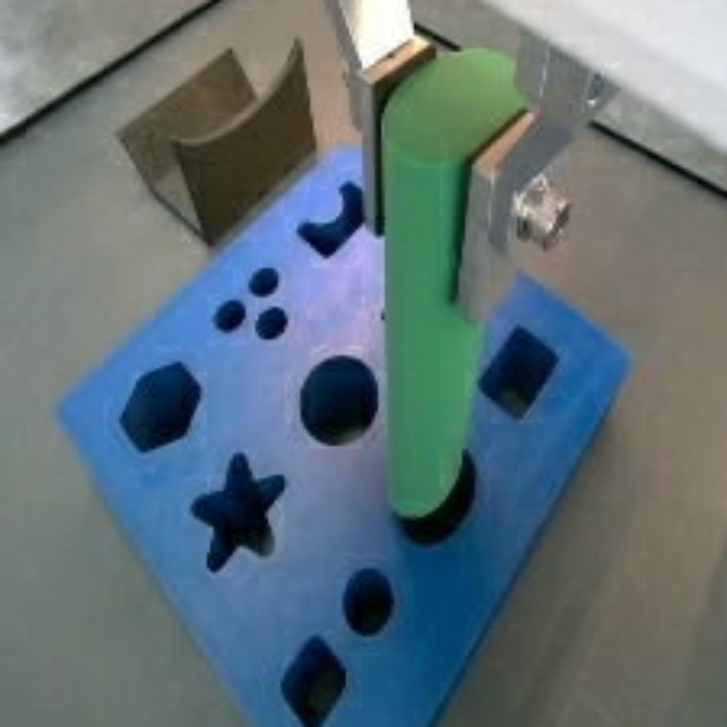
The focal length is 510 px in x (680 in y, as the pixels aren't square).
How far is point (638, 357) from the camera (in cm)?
34.2
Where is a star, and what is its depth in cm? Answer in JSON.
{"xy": [237, 515], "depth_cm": 26.9}
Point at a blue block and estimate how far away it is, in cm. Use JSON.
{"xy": [159, 428], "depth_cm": 30.2}
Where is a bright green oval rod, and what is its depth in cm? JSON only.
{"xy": [434, 127], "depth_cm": 12.2}
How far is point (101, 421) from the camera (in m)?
0.271
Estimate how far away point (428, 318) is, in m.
0.147
